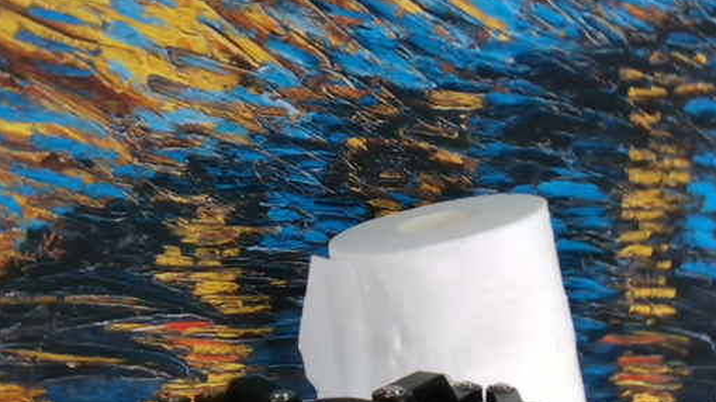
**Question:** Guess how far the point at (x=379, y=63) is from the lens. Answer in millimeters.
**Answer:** 370 mm

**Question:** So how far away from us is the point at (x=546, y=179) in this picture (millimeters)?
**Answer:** 393 mm

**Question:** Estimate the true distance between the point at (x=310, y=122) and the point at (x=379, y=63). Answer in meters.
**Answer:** 0.052 m

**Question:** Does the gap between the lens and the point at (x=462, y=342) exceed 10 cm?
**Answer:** Yes

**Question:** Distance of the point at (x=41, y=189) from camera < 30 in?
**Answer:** Yes

